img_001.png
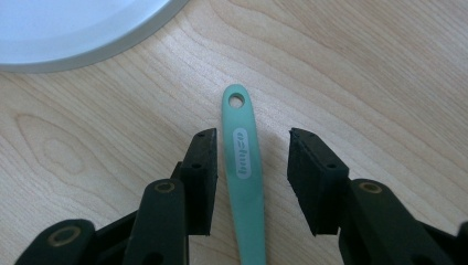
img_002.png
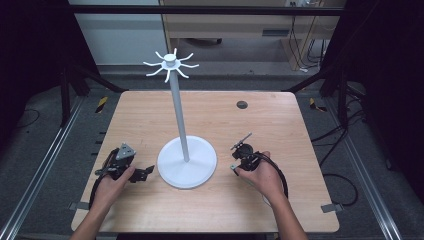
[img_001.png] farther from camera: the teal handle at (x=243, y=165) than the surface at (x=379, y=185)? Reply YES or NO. YES
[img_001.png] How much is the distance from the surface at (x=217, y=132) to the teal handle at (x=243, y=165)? about 22 millimeters
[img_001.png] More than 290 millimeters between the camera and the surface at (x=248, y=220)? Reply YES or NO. NO
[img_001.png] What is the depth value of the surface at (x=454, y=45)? about 131 millimeters
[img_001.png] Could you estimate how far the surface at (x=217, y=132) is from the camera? about 127 millimeters
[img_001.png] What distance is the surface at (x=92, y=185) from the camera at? about 123 millimeters
